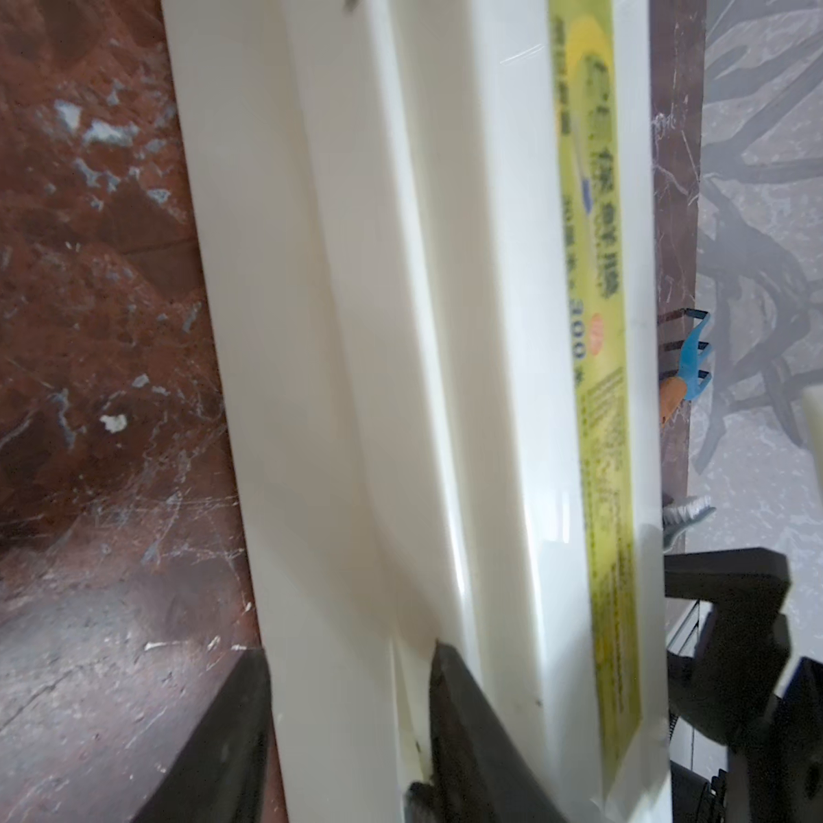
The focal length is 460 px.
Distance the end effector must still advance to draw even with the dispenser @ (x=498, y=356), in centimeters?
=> Something like 1.3 centimeters.
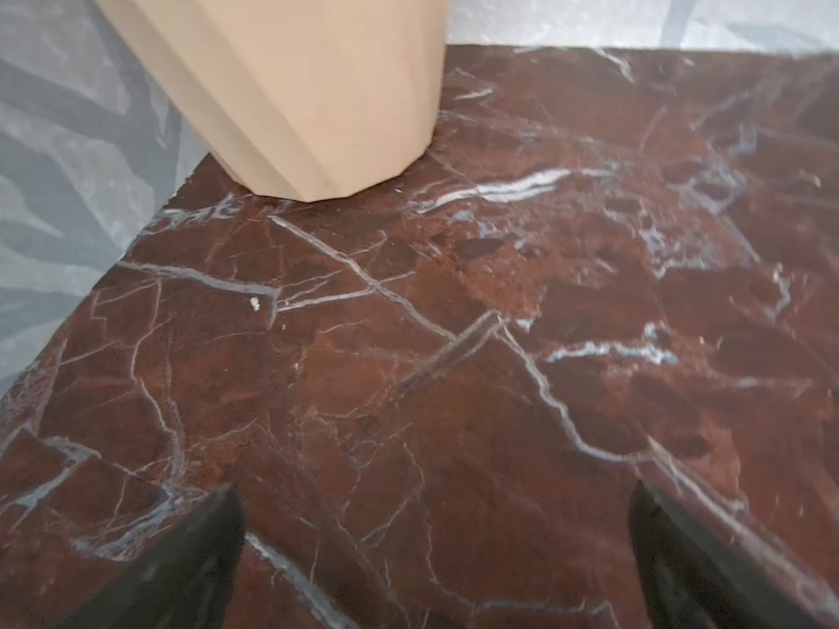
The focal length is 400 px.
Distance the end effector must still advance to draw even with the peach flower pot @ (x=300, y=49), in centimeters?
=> Something like 13.1 centimeters.
